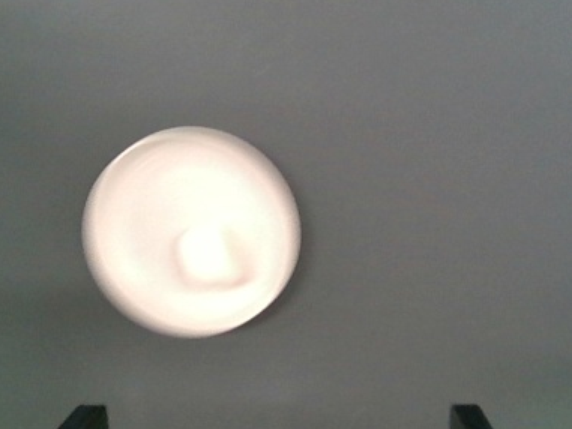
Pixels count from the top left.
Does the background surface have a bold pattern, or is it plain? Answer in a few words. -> Plain, with no bold pattern
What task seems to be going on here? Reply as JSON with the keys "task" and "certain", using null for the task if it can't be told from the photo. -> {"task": null, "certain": false}
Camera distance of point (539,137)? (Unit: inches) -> 20.6
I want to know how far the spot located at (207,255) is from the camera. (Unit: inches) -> 22.1
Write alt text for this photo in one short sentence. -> A bright, whitish round object with a glowing patch sits on a plain grey surface, with two dark gripper tips at the bottom edge.
